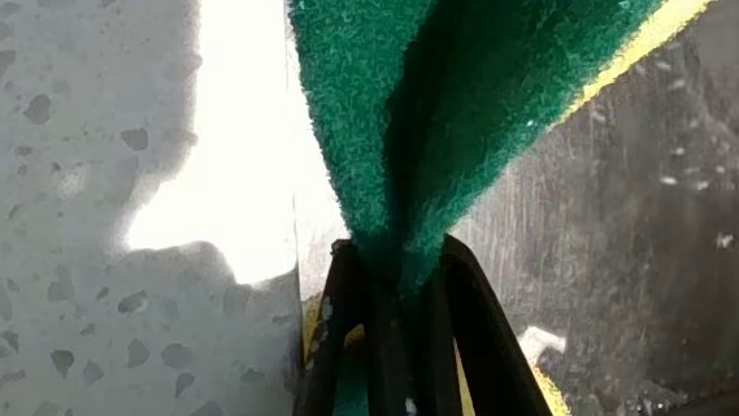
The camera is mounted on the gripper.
- the sponge at (456, 37) camera depth: 11 centimeters
- depth to the surface at (425, 1): 10 centimeters
- the surface at (0, 213)-the surface at (660, 238) closer to camera: the surface at (0, 213)
- sensor-to-surface at (156, 76) distance: 9 centimeters
- the surface at (403, 209)/the surface at (3, 300) farther from lens: the surface at (403, 209)
